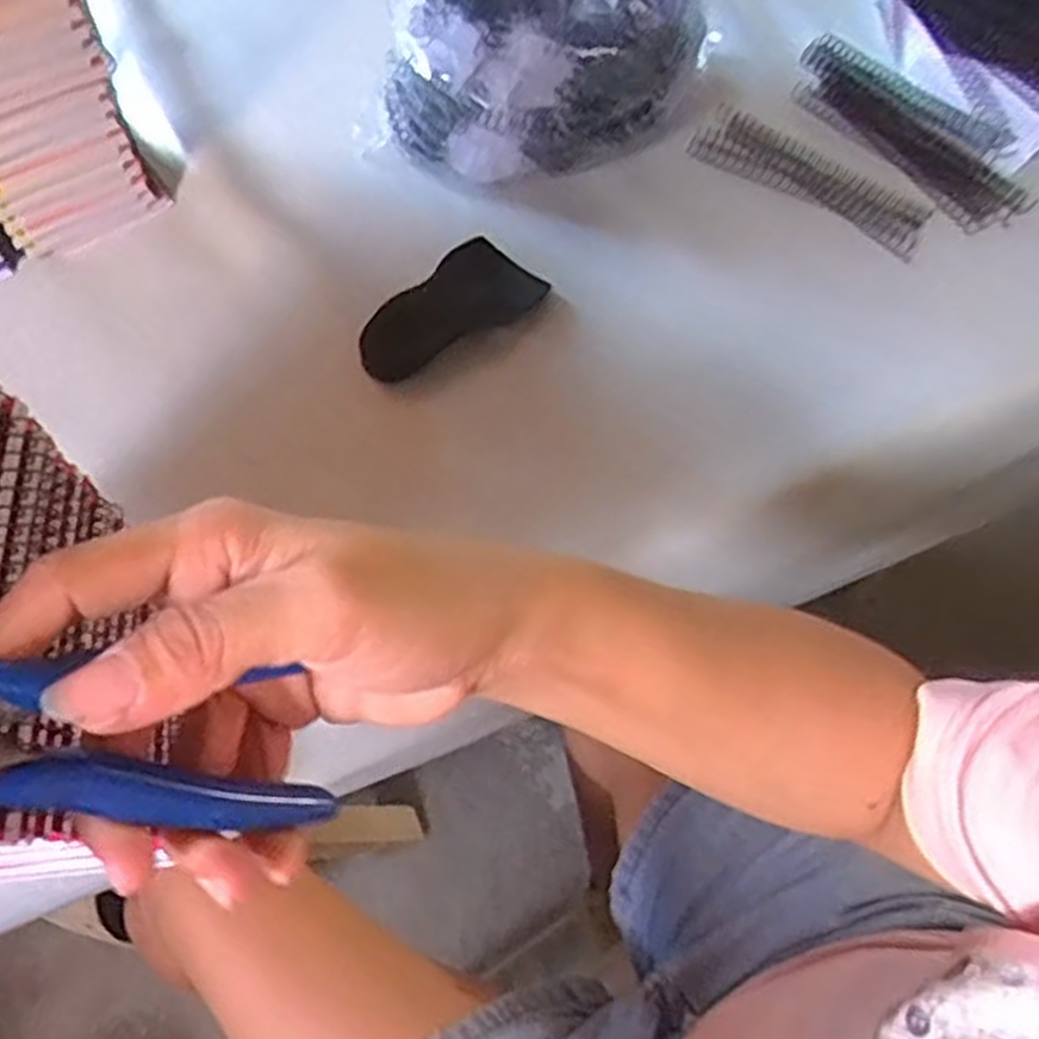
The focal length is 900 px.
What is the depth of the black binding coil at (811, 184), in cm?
59.5
